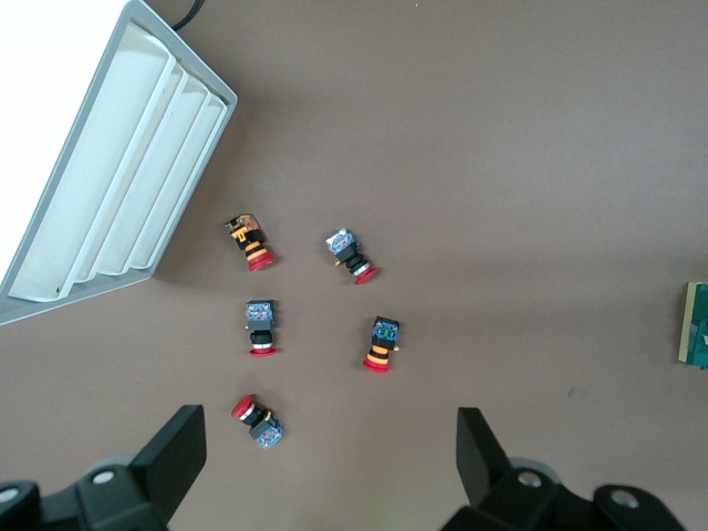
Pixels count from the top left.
How big is the gap between the gripper tips and the red-capped buttons near (x=374, y=343)? (Unit: centimetres) Reply in plain English.
Answer:
Distance from the claw tips to the red-capped buttons near (x=374, y=343) is estimated at 44.8 cm.
